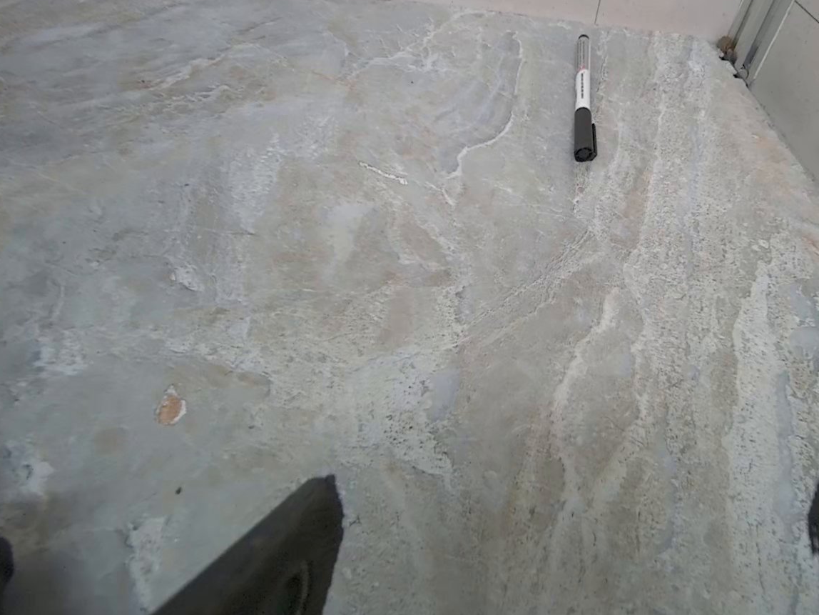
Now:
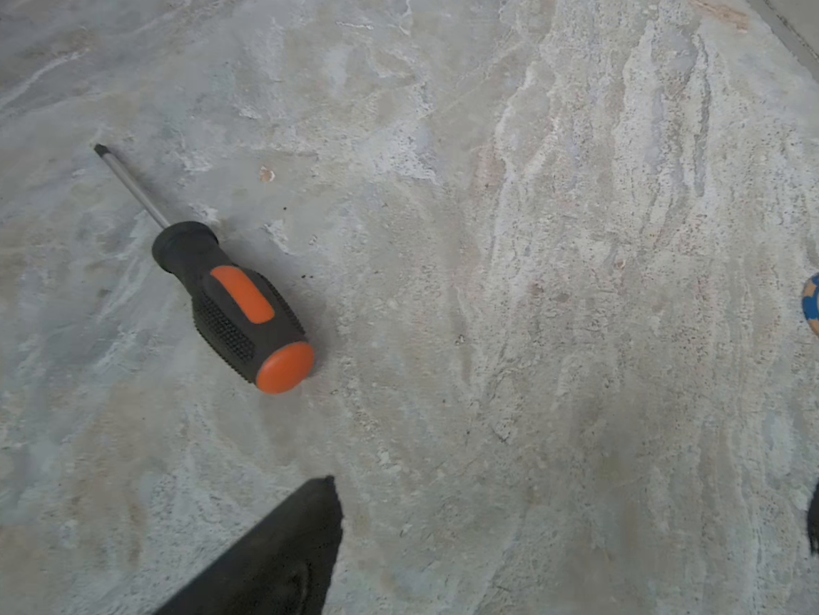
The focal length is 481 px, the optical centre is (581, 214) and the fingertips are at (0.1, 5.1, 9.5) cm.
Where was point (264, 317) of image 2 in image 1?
out of view
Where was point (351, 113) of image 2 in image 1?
[344, 315]
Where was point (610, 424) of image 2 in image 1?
out of view
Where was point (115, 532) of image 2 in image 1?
out of view
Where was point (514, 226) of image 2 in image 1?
out of view
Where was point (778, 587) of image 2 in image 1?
out of view
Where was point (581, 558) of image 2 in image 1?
out of view
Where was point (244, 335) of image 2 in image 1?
out of view
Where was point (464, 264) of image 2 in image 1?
out of view
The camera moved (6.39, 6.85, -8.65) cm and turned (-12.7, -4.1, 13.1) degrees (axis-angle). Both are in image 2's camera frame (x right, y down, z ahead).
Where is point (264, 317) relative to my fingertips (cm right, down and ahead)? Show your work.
In image 1: out of view, so can't triangulate
Depth ≈ 18.8 cm
Right of the camera ≈ -12.4 cm
Down from the camera ≈ 3.7 cm
Offset = (right, down, depth) − fingertips = (-12.4, 3.7, 18.8) − (0.1, 5.1, 9.5) = (-12.5, -1.4, 9.3) cm
Between the fingers? no
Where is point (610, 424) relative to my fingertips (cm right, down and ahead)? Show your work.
In image 1: out of view, so can't triangulate
Depth ≈ 19.6 cm
Right of the camera ≈ 1.2 cm
Down from the camera ≈ 8.0 cm
Offset = (right, down, depth) − fingertips = (1.2, 8.0, 19.6) − (0.1, 5.1, 9.5) = (1.1, 2.9, 10.1) cm
Between the fingers? no
